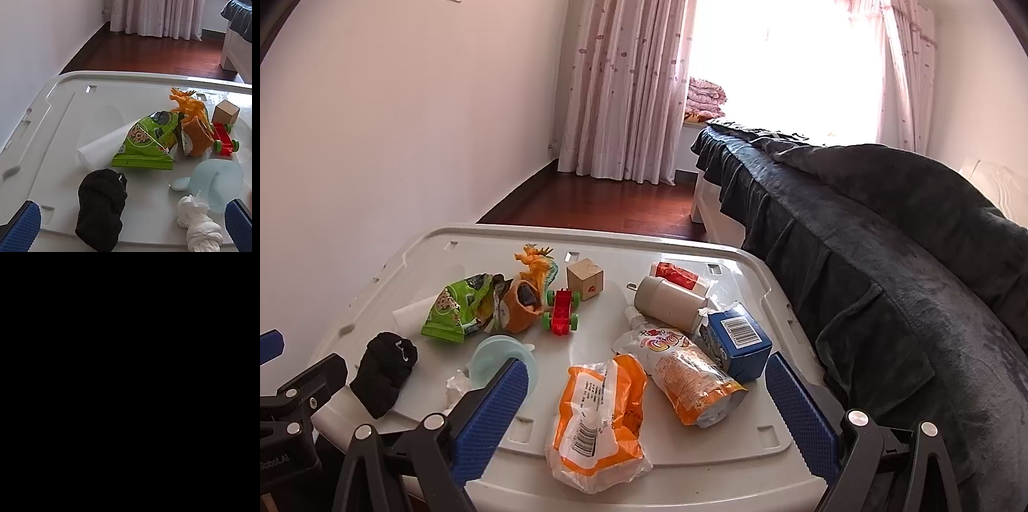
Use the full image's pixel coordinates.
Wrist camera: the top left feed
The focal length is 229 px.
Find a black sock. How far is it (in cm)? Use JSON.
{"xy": [102, 211], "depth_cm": 20.2}
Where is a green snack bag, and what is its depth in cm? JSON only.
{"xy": [150, 141], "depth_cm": 28.6}
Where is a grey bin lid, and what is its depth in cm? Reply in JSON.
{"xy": [13, 159], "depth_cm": 29.5}
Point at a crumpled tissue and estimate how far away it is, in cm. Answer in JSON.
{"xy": [200, 234], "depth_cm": 20.0}
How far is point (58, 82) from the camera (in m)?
0.46
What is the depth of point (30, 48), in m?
0.76
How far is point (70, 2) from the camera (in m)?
1.04
